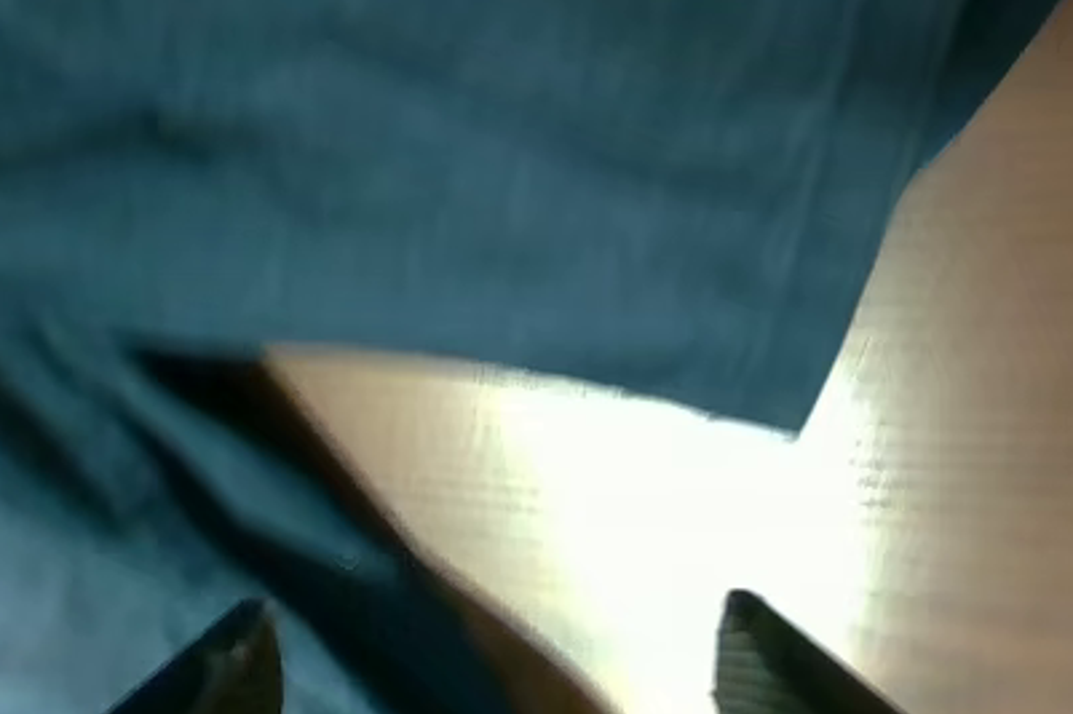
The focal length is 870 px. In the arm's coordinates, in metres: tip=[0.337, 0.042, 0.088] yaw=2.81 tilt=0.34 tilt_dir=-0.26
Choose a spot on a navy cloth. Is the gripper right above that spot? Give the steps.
Navy cloth: pixel (92, 121)
Where the gripper would land: (655, 316)
Error right in the image: about -0.139 m
Error up in the image: about 0.030 m
Image right, in the arm's axes = (cos(yaw), sin(yaw)) = (cos(2.81), sin(2.81)) = (-0.946, 0.326)
Image up, in the arm's axes = (-sin(yaw), cos(yaw)) = (-0.326, -0.946)
Move = error right * image right + error up * image up = -0.139 * (-0.946, 0.326) + 0.030 * (-0.326, -0.946) = (0.122, -0.074) m
New position = tip + move = (0.337, 0.042) + (0.122, -0.074) = (0.459, -0.032) m
Distance to move = sqrt(0.122^2 + (-0.074)^2) = 0.143 m
Lined up (within 0.02 m)? 0.143 >= 0.02, so no
